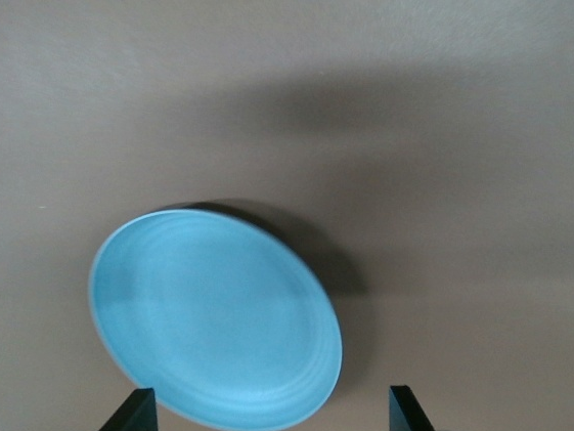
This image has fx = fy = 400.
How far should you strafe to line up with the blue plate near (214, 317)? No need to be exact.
left 2in
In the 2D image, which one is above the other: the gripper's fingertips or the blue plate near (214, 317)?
the blue plate near (214, 317)
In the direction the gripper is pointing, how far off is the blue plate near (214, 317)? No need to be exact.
6in
